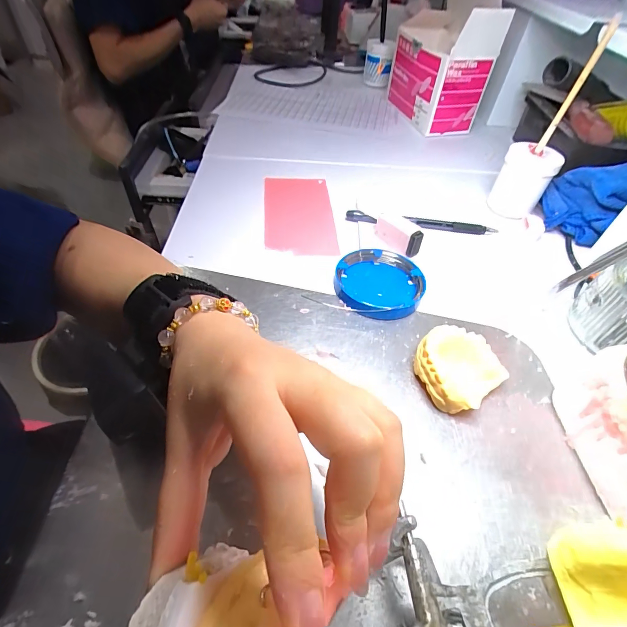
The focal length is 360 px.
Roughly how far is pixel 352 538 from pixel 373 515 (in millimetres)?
12

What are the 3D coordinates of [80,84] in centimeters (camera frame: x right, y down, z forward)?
(-62.7, -61.5, 95.8)

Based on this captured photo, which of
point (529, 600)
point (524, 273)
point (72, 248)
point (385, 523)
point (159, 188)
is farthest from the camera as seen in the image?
point (159, 188)

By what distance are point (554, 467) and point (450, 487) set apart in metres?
0.073

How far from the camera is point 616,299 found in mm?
275

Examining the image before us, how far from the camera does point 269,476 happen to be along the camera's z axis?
0.096 metres

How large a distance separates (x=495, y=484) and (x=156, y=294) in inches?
9.08

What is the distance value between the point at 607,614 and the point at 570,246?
365 millimetres

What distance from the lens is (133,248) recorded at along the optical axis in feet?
0.888

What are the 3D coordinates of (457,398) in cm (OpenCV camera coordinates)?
(9.5, 5.6, 23.4)

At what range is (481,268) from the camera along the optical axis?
1.373 feet

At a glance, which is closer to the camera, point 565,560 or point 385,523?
point 385,523

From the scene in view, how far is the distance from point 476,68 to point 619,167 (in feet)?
0.813

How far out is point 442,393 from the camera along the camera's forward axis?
0.776ft

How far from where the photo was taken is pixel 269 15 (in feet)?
3.984

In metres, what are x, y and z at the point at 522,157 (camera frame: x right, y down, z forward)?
(0.231, -0.172, 0.395)

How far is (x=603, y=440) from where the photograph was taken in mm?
215

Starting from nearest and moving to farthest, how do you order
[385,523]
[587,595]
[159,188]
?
[385,523] < [587,595] < [159,188]

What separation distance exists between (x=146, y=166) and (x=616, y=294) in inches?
29.86

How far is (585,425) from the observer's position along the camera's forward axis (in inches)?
8.97

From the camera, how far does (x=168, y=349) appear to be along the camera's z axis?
0.190 meters

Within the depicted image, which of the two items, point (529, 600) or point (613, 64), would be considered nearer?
point (529, 600)

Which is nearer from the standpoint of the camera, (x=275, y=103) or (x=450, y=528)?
(x=450, y=528)
